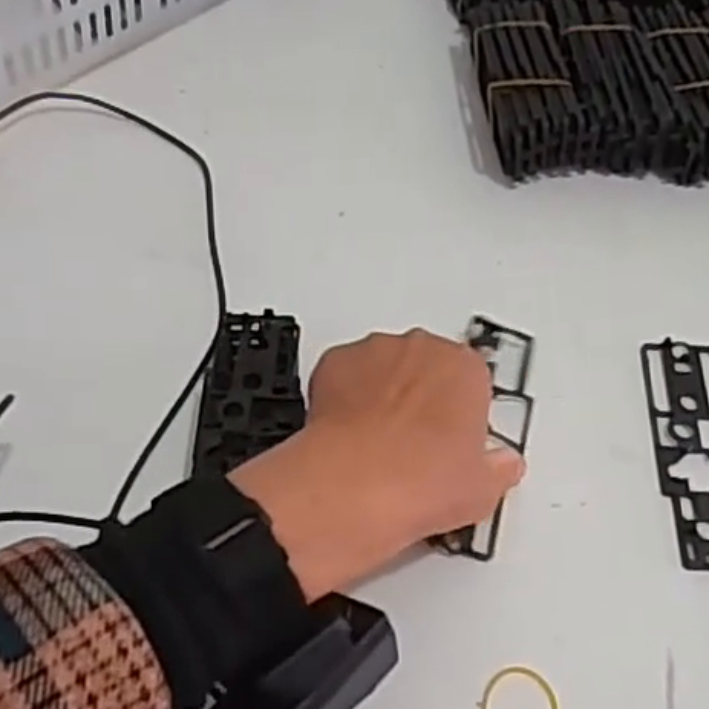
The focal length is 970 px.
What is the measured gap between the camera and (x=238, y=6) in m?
0.69

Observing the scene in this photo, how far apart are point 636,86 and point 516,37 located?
0.261ft

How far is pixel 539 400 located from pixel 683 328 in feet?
0.31

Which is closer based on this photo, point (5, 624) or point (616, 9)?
point (5, 624)

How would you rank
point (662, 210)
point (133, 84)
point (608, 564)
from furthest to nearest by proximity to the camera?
point (133, 84) > point (662, 210) > point (608, 564)

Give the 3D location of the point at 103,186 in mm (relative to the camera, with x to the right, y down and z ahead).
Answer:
(-145, -97, 561)

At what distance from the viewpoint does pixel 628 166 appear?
572 millimetres

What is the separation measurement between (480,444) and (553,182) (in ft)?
0.78

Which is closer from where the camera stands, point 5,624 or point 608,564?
point 5,624

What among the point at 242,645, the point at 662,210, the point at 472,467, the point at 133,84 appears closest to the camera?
the point at 242,645

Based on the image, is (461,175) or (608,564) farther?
(461,175)

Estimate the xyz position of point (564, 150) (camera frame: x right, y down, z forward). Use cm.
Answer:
(12.1, -11.7, 55.2)

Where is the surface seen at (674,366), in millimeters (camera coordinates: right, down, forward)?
(162, 6, 491)

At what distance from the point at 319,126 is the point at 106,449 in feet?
0.83

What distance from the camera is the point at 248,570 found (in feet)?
1.01

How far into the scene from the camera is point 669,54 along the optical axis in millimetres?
576

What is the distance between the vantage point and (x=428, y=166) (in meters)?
0.58

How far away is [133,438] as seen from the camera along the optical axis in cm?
46.5

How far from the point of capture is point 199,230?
544mm

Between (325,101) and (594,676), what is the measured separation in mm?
382

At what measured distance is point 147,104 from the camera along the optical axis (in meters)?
0.61

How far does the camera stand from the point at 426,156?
1.914 ft

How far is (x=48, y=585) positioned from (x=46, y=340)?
0.24 metres
